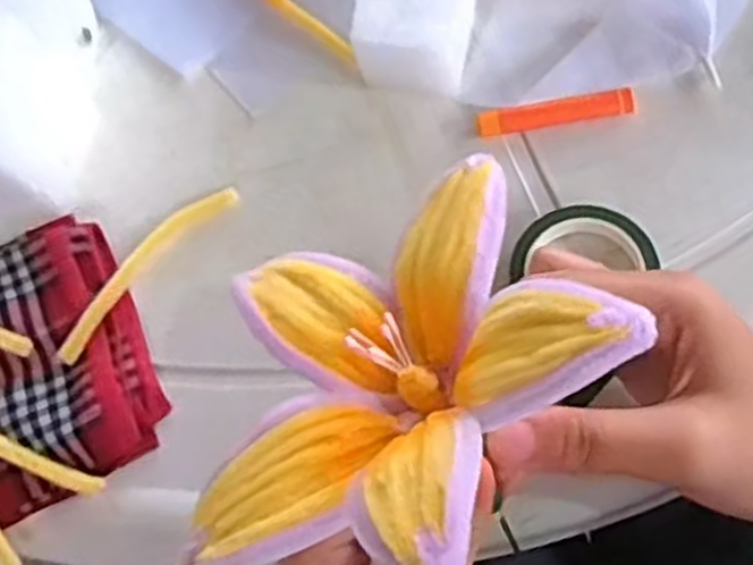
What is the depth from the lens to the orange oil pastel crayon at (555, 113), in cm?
39.3
